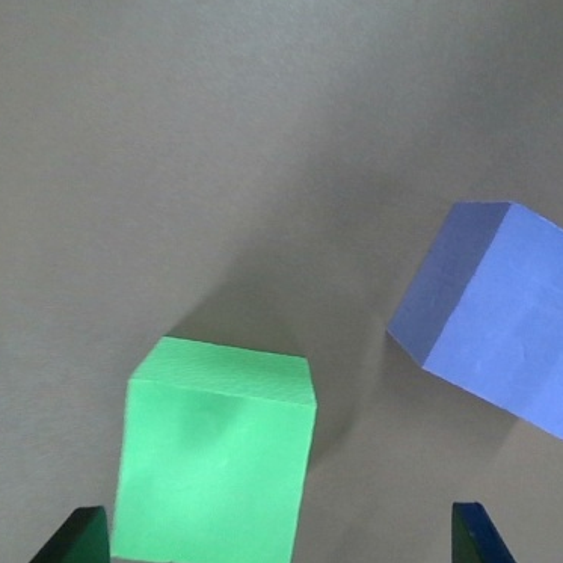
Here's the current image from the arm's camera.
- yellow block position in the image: Not visible
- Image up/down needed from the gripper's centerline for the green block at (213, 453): Up
